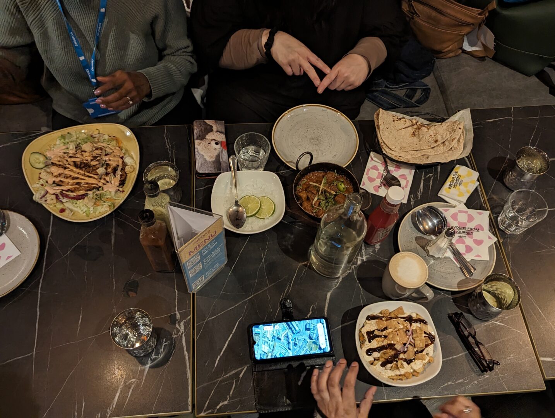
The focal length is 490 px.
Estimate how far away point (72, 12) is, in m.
1.070
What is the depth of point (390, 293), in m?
0.962
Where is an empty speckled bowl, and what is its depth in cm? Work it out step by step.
Pixel: (315, 135)
Opposite edges: (272, 131), (357, 140)
Span in the image = sqrt((357 - 272)^2 + (140 - 131)^2) = 85 px
Physical span ≈ 20.2 cm
Distance = focal length * physical span / span in the image = 490 * 20.2 / 85 = 116.4 cm
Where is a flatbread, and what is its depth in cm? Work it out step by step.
Pixel: (427, 150)
Opposite edges: (379, 141), (463, 139)
Span in the image = sqrt((463 - 379)^2 + (141 - 139)^2) = 84 px
Physical span ≈ 18.8 cm
Distance = focal length * physical span / span in the image = 490 * 18.8 / 84 = 109.7 cm
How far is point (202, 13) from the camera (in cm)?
123.7
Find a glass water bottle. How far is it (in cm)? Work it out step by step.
Pixel: (339, 237)
Opposite edges: (322, 275), (357, 193)
Span in the image = sqrt((357 - 322)^2 + (275 - 193)^2) = 89 px
Physical span ≈ 16.9 cm
Distance = focal length * physical span / span in the image = 490 * 16.9 / 89 = 93.0 cm
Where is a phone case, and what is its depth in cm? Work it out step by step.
Pixel: (286, 379)
Opposite edges: (276, 411), (290, 301)
Span in the image = sqrt((290 - 276)^2 + (411 - 301)^2) = 111 px
Physical span ≈ 20.3 cm
Distance = focal length * physical span / span in the image = 490 * 20.3 / 111 = 89.6 cm
